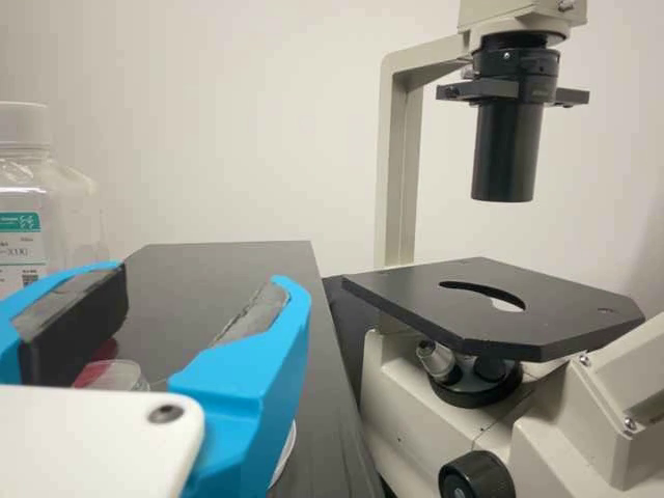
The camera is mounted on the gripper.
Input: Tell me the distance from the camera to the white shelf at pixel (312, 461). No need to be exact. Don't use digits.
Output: No white shelf in view
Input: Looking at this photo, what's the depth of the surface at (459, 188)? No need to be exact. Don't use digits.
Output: Forty inches
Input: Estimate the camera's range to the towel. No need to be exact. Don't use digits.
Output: Not in frame
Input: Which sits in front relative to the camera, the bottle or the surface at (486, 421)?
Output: The bottle
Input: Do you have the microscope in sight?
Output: Yes
